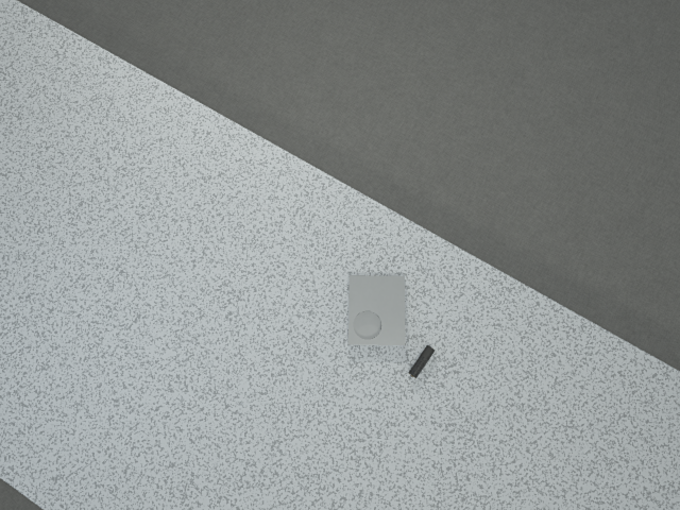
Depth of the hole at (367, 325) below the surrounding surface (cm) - 1.3 cm
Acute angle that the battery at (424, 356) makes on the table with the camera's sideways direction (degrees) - 54°
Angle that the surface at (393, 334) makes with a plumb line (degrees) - 90°
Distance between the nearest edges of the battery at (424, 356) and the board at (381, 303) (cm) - 2.6 cm
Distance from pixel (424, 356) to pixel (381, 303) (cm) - 9.8 cm
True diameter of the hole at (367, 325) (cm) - 4.2 cm
